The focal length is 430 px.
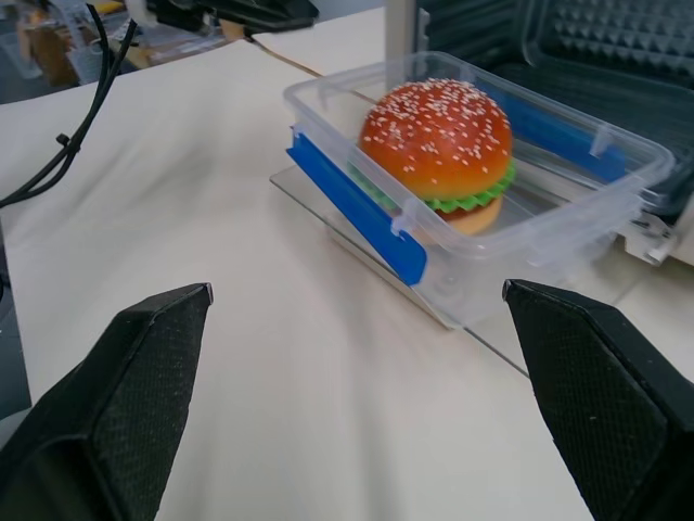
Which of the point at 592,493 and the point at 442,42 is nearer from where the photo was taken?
the point at 592,493

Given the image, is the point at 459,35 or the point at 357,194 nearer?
the point at 357,194

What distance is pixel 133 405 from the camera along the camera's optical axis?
0.065m

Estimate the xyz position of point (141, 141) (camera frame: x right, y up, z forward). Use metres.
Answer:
(-0.214, 0.125, 0.457)

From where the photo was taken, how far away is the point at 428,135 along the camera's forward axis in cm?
23.6

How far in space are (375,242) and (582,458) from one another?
0.522ft

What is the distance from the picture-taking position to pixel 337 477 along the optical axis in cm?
19.7

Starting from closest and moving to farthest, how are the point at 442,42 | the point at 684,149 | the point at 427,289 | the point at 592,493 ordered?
the point at 592,493 < the point at 427,289 < the point at 684,149 < the point at 442,42

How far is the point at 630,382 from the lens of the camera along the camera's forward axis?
0.062 meters

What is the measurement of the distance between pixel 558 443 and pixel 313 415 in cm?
15.9

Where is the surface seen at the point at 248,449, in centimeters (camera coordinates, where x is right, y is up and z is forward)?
(-4.5, -9.4, 20.9)

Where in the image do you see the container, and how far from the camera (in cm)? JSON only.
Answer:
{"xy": [508, 241], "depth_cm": 18.6}

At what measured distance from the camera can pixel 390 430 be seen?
0.211m

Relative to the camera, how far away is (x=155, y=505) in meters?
0.070

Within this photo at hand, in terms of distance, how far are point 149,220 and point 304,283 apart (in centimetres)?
15.9

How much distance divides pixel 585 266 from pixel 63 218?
1.348ft

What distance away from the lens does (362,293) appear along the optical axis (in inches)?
10.98

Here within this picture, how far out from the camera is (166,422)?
0.246 ft
